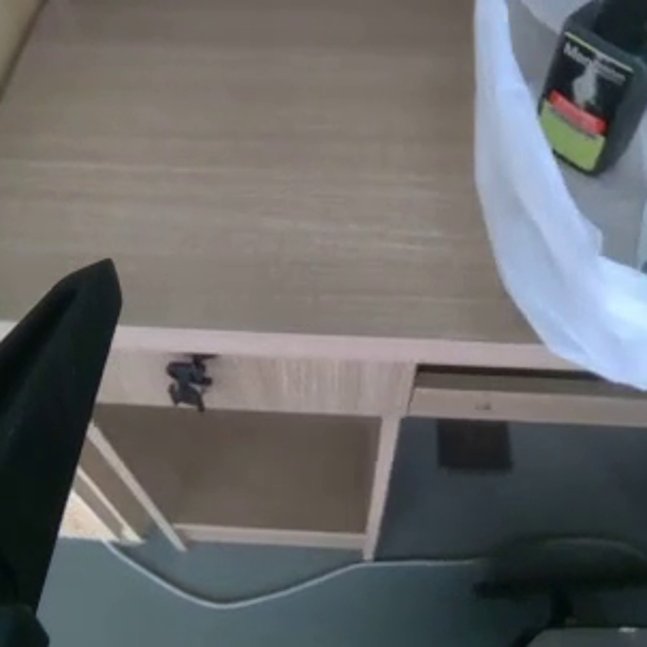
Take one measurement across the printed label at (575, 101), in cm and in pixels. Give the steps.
Actual span ≈ 4.8 cm
Endpoints: (545, 90), (613, 116)
Span in the image = √((613 − 545)² + (116 − 90)²) = 73 px
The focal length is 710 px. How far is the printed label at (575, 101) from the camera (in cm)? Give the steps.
Distance = focal length × actual span / span in the image = 710 × 4.8 / 73 = 46.7 cm
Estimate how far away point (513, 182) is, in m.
0.388
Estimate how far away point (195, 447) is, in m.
1.010
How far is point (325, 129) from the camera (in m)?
0.519
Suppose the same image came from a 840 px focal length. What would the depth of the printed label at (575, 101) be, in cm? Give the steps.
Distance = focal length × actual span / span in the image = 840 × 4.8 / 73 = 55.2 cm
